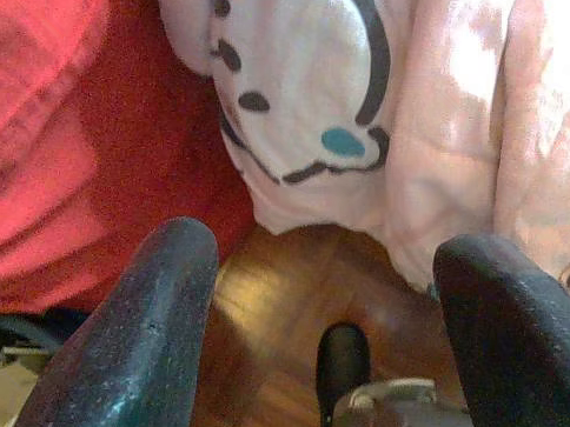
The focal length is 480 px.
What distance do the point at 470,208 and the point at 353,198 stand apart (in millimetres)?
97

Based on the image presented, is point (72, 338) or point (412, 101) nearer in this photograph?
point (72, 338)

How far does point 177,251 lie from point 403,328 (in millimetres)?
595

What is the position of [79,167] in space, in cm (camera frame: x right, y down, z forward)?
(-13.2, -2.9, 30.6)

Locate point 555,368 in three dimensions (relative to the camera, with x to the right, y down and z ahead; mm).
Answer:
(35, 20, 61)

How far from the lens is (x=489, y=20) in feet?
0.647

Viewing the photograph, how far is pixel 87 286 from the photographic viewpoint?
0.409 meters

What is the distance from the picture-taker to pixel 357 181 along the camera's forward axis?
31.4 centimetres

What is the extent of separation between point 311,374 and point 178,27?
0.494 meters

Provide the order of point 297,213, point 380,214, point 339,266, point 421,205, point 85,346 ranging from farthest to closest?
point 339,266 → point 297,213 → point 380,214 → point 421,205 → point 85,346

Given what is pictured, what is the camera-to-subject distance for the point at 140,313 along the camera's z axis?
0.217 feet

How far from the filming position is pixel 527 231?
23.1 centimetres

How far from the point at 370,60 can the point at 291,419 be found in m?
0.534

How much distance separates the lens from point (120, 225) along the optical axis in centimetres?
38.1

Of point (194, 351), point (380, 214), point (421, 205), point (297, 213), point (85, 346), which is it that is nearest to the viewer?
point (85, 346)

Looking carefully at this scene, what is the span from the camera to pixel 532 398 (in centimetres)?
6.5

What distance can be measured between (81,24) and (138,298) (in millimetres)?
214

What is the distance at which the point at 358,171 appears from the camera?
30.3cm

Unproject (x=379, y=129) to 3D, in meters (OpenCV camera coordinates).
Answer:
(0.052, -0.046, 0.262)

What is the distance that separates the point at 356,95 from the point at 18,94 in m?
0.164

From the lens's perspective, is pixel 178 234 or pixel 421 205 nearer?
pixel 178 234

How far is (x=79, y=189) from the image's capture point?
31.8 centimetres

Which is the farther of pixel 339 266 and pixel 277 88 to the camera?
pixel 339 266
